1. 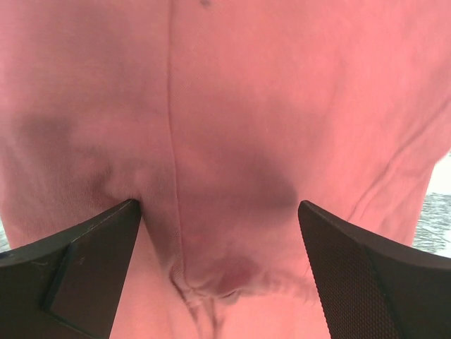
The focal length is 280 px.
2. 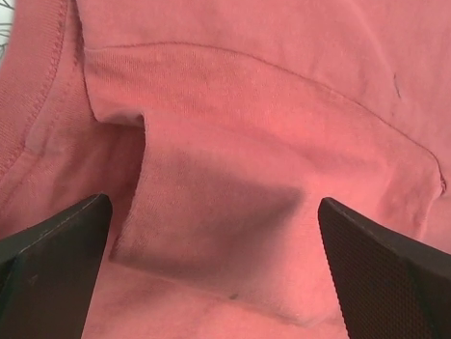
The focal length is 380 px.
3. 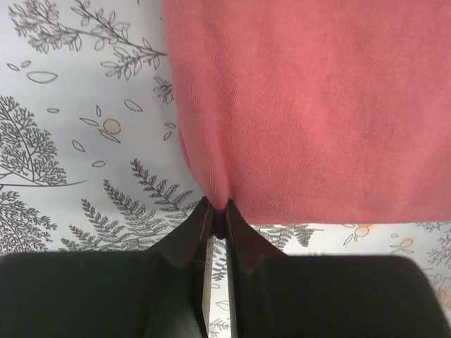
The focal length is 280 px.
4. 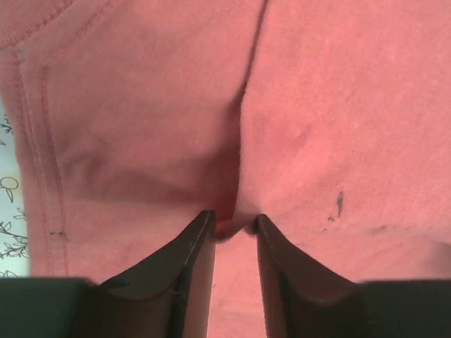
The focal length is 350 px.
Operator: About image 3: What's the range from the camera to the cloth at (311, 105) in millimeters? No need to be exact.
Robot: approximately 113 mm
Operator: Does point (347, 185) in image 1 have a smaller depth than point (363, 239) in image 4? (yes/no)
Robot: yes
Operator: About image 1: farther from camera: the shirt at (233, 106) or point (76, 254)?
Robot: the shirt at (233, 106)
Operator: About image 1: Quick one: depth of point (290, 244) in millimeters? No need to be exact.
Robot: approximately 163 mm
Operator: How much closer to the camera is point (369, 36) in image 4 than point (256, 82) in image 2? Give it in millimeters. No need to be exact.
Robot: 41 mm
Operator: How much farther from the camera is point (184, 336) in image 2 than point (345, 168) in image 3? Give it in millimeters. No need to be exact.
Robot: 65 mm
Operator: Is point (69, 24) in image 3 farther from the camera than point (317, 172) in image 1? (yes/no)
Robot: no
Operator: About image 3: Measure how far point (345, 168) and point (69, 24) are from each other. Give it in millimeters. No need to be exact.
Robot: approximately 127 mm
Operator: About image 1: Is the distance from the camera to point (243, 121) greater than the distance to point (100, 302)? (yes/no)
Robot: yes
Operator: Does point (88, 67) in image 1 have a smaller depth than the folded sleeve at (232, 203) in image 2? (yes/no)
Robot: yes
